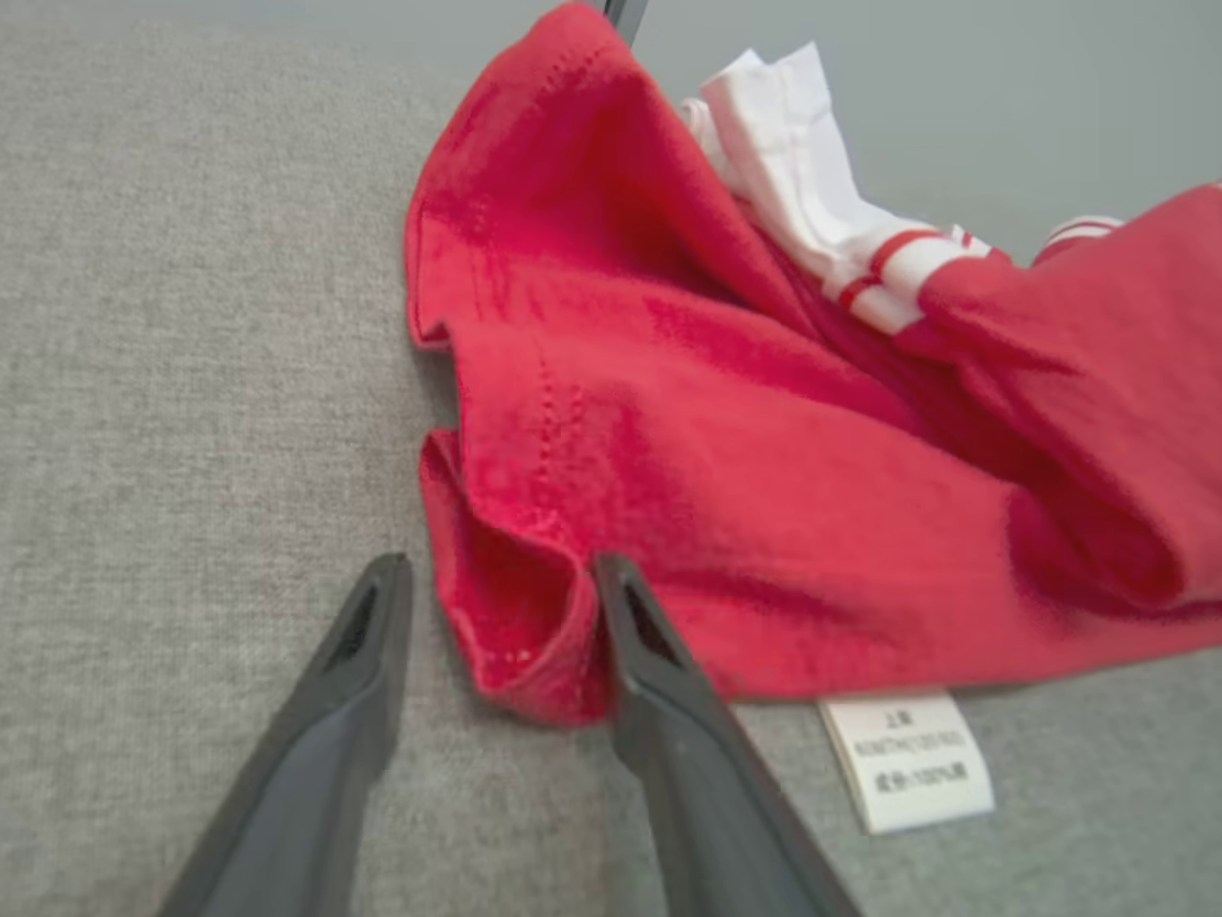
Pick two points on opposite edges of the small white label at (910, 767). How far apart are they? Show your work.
Real size ≈ 2.1 cm
Edge pixels: (895, 694), (922, 825)
Apparent size = √((922 - 895)² + (825 - 694)²) = 134 px
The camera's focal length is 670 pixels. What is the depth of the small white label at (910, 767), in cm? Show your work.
Depth = focal length · real size / apparent size = 670 · 2.1 / 134 = 10.5 cm
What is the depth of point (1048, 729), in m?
0.120
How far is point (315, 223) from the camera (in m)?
0.150
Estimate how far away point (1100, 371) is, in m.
0.118
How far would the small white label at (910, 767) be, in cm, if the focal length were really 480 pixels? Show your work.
Depth = focal length · real size / apparent size = 480 · 2.1 / 134 = 7.5 cm
